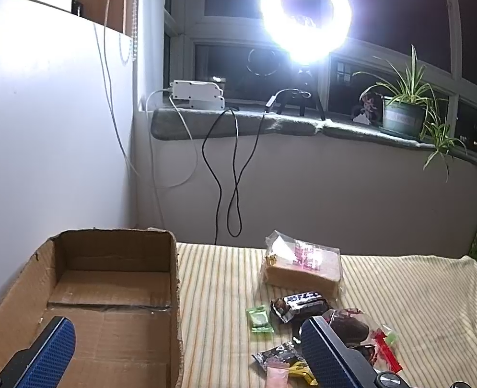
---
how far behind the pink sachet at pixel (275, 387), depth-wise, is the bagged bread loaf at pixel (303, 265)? About 15.5 cm
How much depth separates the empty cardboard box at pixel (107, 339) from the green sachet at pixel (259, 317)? About 6.6 cm
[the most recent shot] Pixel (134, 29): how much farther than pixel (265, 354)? About 36.7 cm
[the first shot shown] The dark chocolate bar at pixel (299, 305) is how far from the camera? About 32.6 cm
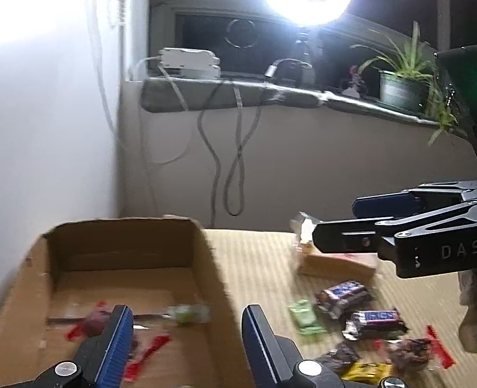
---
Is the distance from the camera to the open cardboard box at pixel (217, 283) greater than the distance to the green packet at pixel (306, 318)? No
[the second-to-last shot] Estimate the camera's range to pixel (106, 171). About 57.9 cm
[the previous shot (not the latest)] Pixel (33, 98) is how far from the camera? About 30.5 cm
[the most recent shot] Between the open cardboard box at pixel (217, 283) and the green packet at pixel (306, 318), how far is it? About 11.0 cm
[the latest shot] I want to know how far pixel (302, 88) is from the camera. About 69.3 cm
